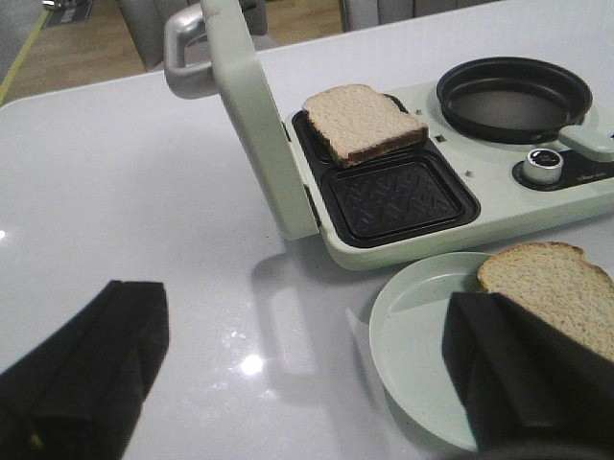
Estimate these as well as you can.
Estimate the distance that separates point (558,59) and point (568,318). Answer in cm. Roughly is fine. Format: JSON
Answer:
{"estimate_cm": 51}
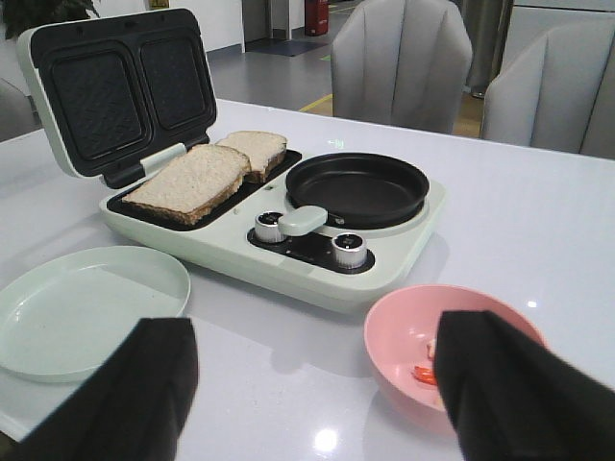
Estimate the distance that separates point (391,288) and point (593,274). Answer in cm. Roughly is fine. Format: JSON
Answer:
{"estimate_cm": 26}
